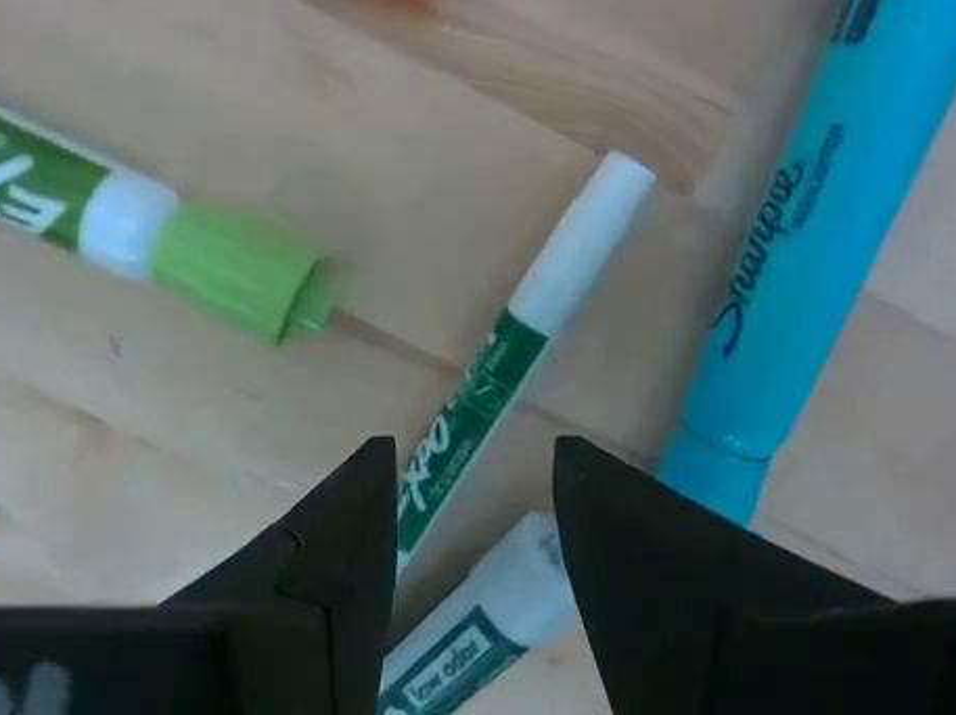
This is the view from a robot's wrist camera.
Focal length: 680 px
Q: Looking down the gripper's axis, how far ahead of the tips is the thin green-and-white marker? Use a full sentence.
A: The fingertips would draw even with the thin green-and-white marker after a forward move of 0.9 centimeters.
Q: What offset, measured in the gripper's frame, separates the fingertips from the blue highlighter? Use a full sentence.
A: Relative to the gripper's fingertips, the blue highlighter is positioned 4.8 centimeters right, 3.7 centimeters up and 0.2 centimeters back.
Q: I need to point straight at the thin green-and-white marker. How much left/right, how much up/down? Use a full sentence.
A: In its own frame, the gripper should go toward the thin green-and-white marker by 0.4 centimeters right and 0.8 centimeters up.
